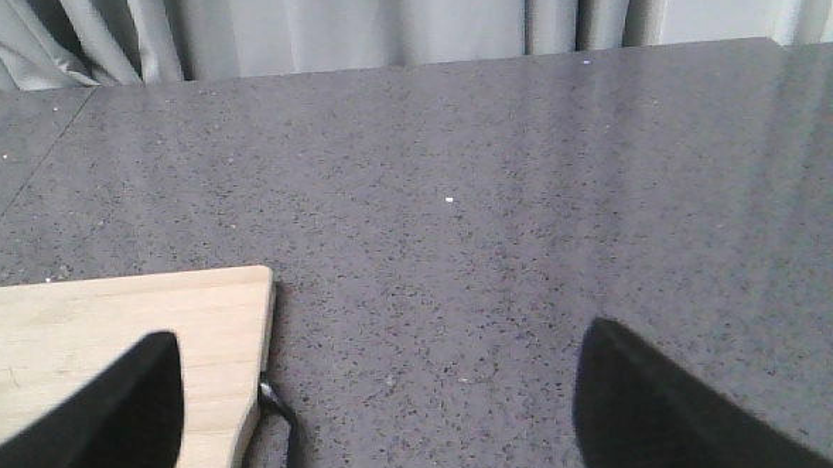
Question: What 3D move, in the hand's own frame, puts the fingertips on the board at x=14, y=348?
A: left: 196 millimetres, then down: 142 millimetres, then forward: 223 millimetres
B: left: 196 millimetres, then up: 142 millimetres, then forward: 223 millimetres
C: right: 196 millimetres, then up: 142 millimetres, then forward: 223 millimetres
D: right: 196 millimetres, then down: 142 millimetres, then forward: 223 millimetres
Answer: A: left: 196 millimetres, then down: 142 millimetres, then forward: 223 millimetres

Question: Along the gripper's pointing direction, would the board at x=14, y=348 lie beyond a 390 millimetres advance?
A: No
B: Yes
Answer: A: No

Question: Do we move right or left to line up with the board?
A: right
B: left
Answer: B: left

